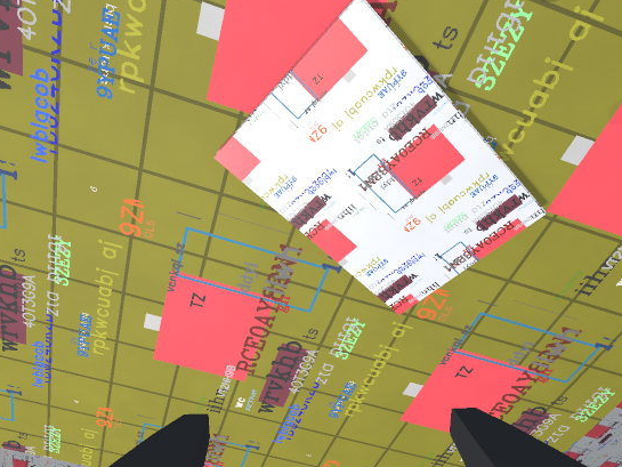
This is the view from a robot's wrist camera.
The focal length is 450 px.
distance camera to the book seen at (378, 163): 0.274 meters
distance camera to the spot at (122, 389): 0.394 meters
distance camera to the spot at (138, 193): 0.296 meters
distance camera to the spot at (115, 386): 0.391 meters
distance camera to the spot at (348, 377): 0.380 meters
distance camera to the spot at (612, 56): 0.251 meters
